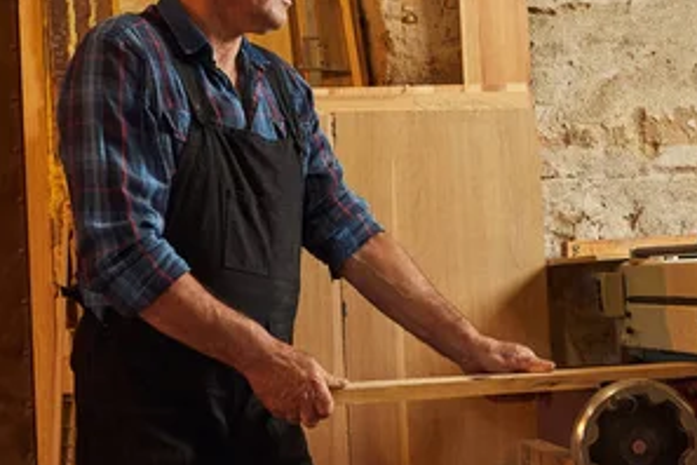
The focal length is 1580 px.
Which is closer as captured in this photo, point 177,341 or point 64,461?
point 177,341

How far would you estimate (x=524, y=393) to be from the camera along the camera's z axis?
7.92 ft

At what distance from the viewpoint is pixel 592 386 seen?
236 cm

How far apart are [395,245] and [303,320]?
353 mm

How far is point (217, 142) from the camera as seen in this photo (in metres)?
2.44

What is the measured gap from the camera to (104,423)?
7.82 feet

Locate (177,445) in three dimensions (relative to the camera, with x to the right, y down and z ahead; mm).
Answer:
(-253, 315, 2375)

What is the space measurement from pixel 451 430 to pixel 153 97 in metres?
1.01

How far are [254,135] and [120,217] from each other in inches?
11.7

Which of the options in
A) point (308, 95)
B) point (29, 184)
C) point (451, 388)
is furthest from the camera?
point (29, 184)

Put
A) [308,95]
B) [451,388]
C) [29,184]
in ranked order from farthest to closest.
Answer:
[29,184]
[308,95]
[451,388]

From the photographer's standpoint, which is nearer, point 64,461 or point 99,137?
point 99,137

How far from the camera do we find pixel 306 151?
2.63 meters

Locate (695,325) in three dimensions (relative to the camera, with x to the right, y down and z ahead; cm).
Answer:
(54, 14, 243)

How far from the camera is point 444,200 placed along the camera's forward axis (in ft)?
10.0

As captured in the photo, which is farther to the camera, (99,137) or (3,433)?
(3,433)

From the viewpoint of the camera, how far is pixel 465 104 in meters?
3.08

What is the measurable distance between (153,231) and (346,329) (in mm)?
766

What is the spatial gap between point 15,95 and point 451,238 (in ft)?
3.15

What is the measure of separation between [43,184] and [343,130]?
63 cm

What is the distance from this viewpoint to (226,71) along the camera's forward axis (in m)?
2.55

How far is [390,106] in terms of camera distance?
120 inches

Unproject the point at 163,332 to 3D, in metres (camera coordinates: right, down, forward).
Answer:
(-0.27, 0.14, 2.32)
